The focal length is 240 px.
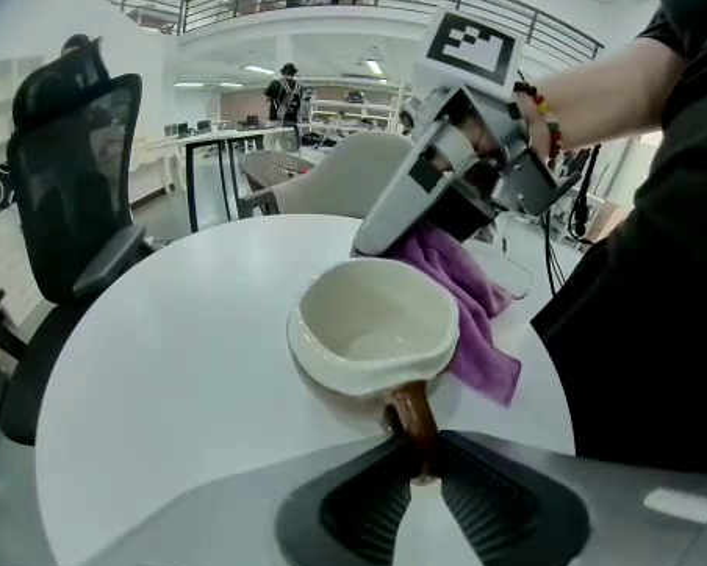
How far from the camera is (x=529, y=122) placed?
12.5cm

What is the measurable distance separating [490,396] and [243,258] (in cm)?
30.8

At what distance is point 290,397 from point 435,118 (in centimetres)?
21.9

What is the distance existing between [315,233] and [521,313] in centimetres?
30.0

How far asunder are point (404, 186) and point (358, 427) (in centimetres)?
16.4

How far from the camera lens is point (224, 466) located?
12.0cm

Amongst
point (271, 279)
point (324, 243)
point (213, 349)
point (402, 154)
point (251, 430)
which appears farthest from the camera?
point (402, 154)

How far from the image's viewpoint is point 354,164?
2.306ft

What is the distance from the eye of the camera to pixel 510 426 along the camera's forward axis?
0.427 ft

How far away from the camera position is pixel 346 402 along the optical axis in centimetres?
15.7

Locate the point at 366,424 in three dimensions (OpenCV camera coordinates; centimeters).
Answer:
(0.5, 9.6, 14.4)

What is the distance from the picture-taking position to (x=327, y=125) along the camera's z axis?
4.142 meters

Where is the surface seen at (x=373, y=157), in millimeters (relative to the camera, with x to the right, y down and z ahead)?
(44, -383, 695)

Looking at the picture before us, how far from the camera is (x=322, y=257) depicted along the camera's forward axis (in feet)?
1.009

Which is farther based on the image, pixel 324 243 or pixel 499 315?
pixel 324 243

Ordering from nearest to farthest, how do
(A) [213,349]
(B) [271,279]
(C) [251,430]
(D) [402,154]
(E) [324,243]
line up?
(C) [251,430], (A) [213,349], (B) [271,279], (E) [324,243], (D) [402,154]

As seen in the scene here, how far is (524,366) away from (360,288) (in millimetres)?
173

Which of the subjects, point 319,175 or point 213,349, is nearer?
point 213,349

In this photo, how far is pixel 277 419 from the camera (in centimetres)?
14.7

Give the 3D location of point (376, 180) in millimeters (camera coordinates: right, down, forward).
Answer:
(59, -316, 716)

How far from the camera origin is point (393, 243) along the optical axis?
170 mm

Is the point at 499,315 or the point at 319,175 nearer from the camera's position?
the point at 499,315

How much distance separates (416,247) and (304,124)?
4890 mm
